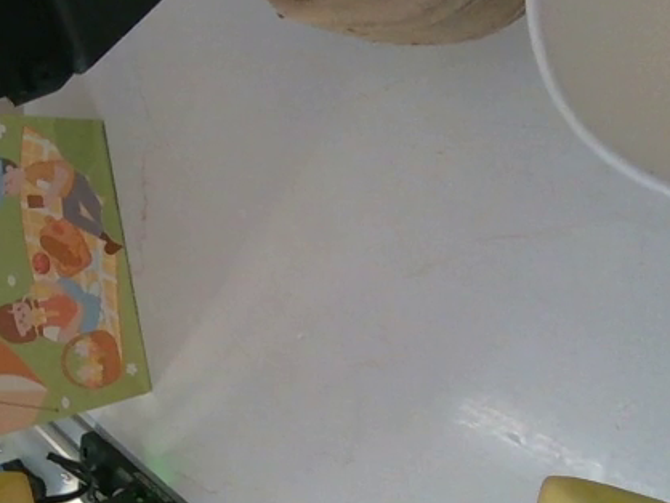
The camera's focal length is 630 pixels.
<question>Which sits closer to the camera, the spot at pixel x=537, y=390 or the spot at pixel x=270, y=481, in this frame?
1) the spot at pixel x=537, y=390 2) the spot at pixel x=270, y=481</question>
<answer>1</answer>
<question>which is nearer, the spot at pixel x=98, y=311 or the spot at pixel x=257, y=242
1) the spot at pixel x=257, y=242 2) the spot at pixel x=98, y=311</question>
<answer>1</answer>
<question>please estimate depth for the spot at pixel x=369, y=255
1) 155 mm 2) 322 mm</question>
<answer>2</answer>
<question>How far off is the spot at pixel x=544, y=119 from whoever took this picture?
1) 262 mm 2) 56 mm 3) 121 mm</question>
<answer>1</answer>
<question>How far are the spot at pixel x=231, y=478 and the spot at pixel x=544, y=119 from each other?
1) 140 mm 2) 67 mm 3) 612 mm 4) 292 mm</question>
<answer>4</answer>
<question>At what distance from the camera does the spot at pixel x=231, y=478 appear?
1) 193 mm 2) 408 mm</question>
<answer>2</answer>
